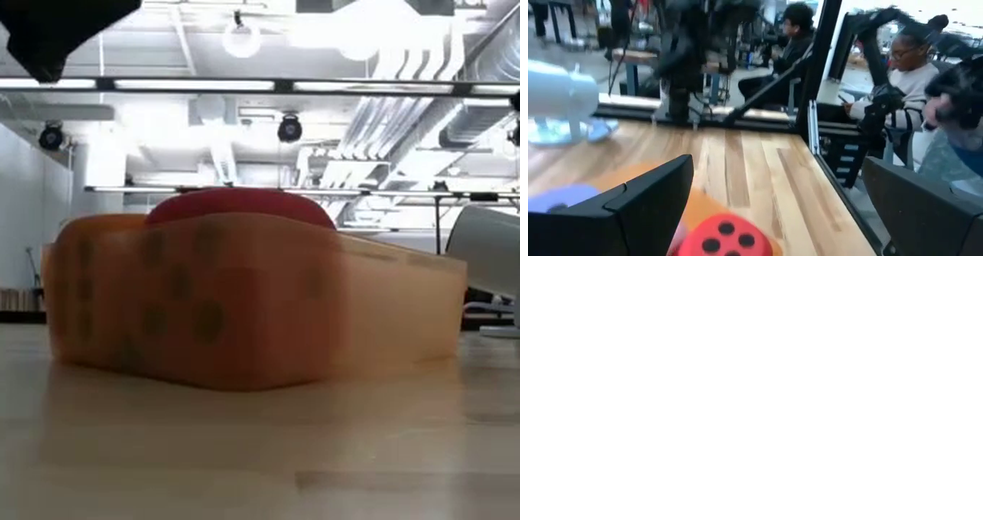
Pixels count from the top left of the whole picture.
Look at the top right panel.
<question>How far is the magenta die at (726, 238) from my fingertips? Tell me briefly.</question>
<answer>Around 18.7cm to the magenta die at (726, 238).</answer>
